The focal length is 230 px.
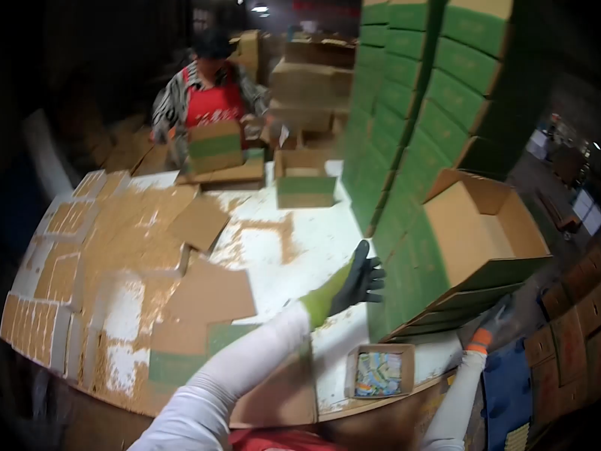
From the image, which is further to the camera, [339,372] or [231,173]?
[231,173]

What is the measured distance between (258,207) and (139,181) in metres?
0.837

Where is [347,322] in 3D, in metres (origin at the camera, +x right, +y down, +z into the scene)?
(0.154, 0.322, 0.707)

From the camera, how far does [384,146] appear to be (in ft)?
2.333

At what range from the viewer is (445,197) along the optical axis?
0.356m

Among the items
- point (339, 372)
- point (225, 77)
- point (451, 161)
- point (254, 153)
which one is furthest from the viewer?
point (254, 153)

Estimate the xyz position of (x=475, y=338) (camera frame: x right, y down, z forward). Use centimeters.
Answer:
(36.5, 24.0, 33.3)

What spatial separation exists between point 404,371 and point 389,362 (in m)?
0.056

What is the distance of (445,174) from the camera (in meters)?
0.355

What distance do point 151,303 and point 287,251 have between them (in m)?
0.566

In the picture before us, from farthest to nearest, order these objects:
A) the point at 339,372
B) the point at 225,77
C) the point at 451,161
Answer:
1. the point at 225,77
2. the point at 339,372
3. the point at 451,161

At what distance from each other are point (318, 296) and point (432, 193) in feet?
0.932

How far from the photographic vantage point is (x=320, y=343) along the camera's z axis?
65.0 cm

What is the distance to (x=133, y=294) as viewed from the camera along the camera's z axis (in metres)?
0.685

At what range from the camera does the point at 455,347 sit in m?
0.612

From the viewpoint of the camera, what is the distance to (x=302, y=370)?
516 millimetres

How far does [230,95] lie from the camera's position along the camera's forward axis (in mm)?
1037

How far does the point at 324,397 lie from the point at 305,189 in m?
0.795

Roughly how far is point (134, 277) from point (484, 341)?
1098 mm

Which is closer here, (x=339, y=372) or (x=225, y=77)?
(x=339, y=372)

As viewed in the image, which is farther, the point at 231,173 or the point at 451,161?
the point at 231,173

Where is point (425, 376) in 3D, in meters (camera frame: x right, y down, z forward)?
(0.416, 0.510, 0.565)

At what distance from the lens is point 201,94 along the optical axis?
0.964 meters
